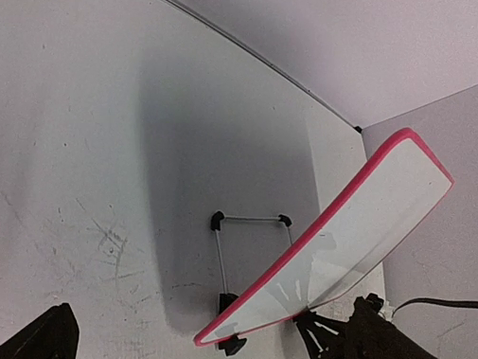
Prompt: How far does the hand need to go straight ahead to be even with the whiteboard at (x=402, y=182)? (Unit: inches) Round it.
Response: I'd say 6in.

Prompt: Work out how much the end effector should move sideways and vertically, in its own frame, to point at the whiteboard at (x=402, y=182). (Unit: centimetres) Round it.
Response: Move 16cm to the right and 3cm down.

